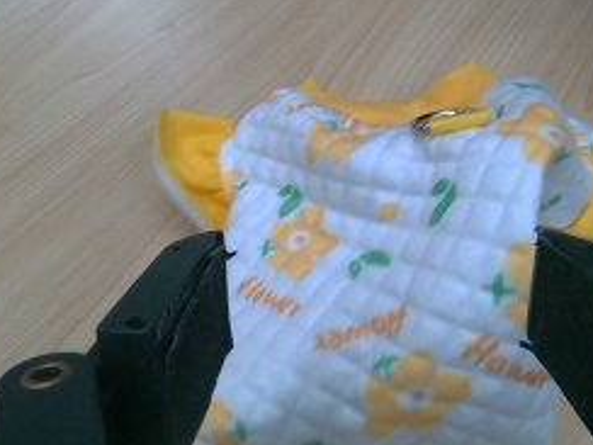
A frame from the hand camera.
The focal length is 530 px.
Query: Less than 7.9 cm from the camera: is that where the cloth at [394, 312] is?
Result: no
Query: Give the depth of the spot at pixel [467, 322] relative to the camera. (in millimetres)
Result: 150 mm
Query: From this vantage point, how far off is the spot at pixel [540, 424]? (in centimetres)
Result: 15.1 cm
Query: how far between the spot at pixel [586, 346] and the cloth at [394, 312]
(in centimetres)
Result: 8.3 cm
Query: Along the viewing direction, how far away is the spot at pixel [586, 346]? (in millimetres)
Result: 81 mm
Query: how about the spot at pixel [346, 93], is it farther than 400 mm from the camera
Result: no
